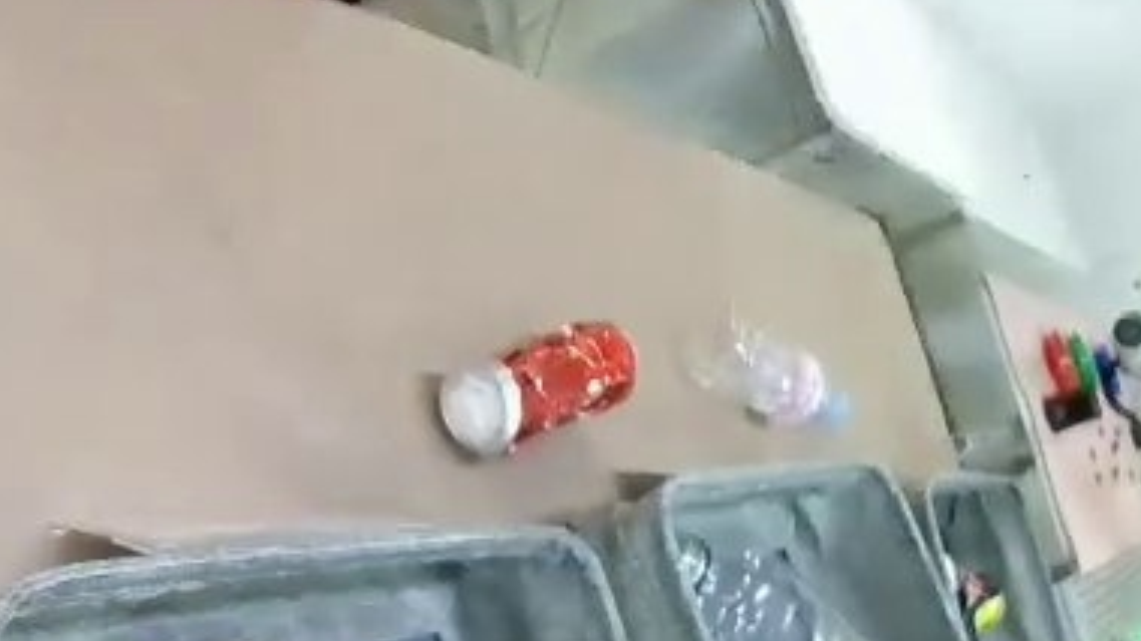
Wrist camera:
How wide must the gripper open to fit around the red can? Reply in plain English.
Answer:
Something like 0.046 m.
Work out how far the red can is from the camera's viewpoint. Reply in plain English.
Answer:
Depth: 0.578 m.
